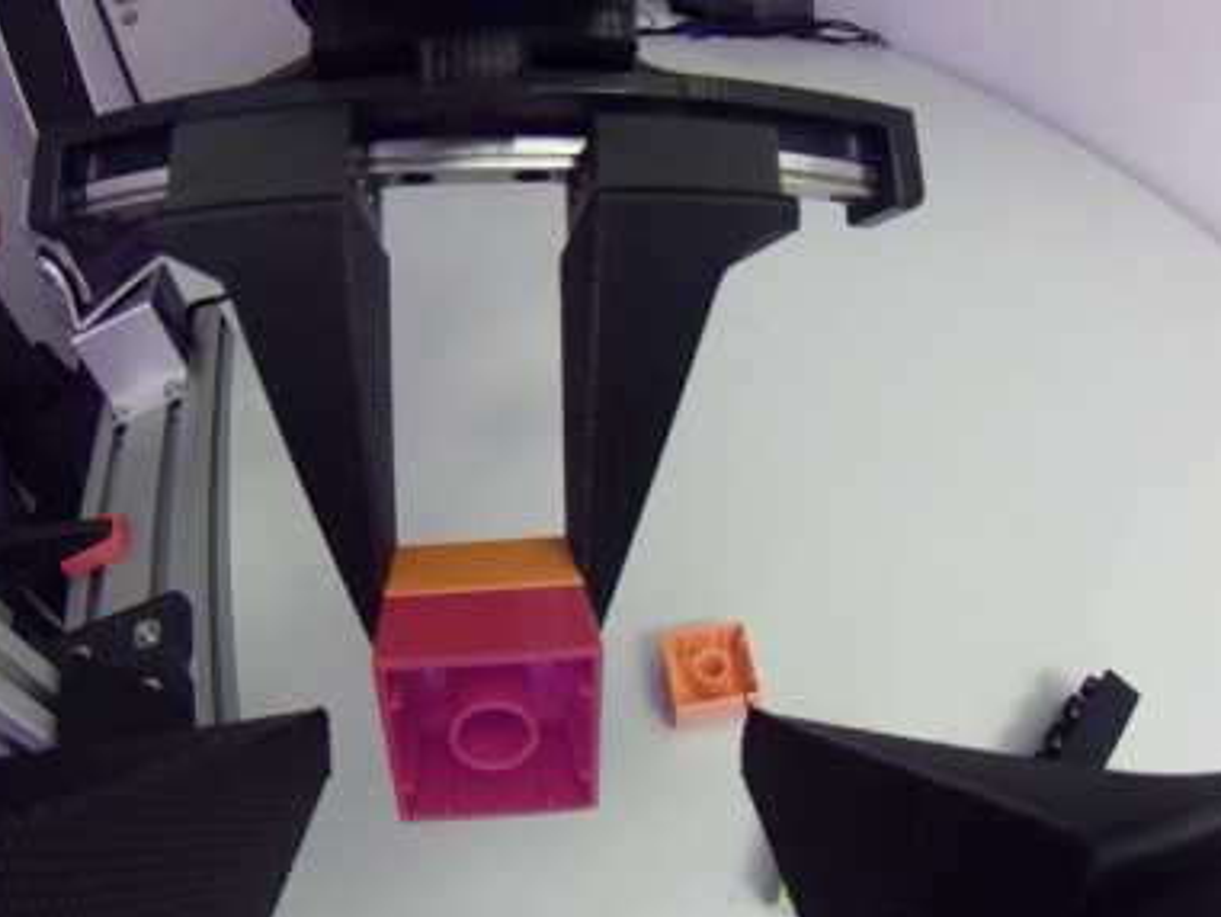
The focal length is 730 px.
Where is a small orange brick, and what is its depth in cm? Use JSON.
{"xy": [709, 668], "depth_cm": 26.3}
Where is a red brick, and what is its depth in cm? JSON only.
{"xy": [488, 713], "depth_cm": 12.6}
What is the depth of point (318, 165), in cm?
9.2
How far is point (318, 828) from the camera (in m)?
0.260
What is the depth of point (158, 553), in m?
0.316
